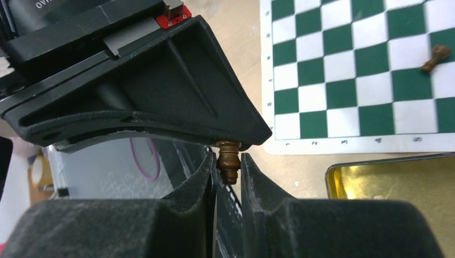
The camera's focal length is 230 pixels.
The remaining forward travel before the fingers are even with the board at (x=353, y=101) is 13 centimetres.
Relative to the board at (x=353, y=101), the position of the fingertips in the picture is lower.
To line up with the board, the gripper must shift right.
